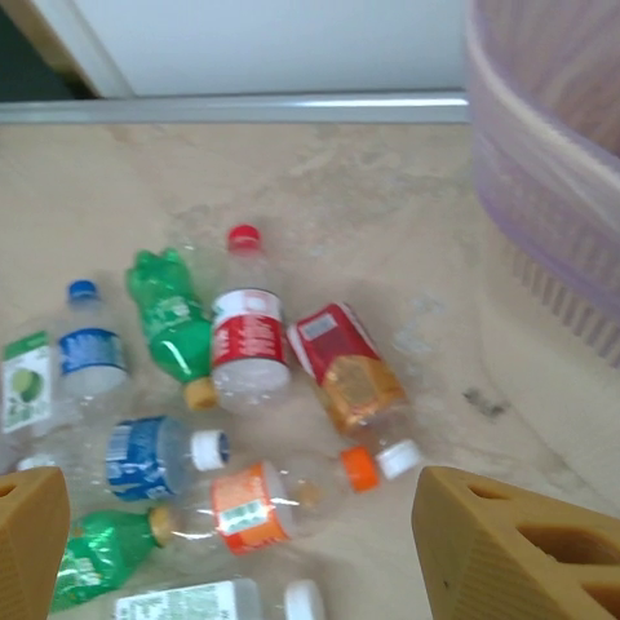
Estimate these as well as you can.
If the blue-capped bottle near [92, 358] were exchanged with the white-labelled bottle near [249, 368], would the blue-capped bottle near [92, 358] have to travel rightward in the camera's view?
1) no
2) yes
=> 2)
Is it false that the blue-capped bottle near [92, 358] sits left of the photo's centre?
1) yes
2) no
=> 2)
